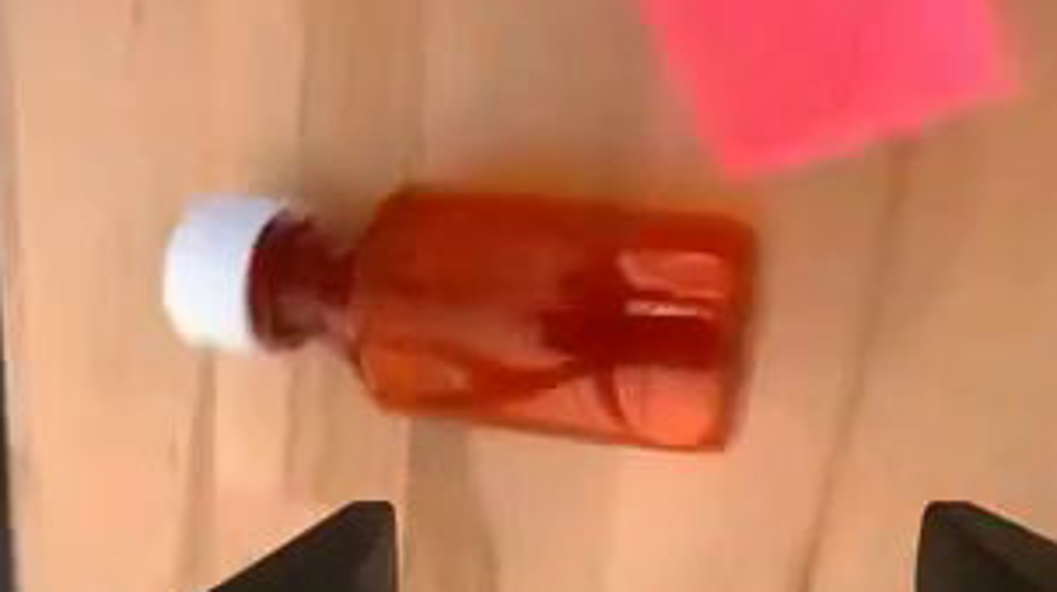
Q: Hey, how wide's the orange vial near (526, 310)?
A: 4.1cm
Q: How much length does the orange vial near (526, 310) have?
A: 10.7cm
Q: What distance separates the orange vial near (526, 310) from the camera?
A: 20.2cm
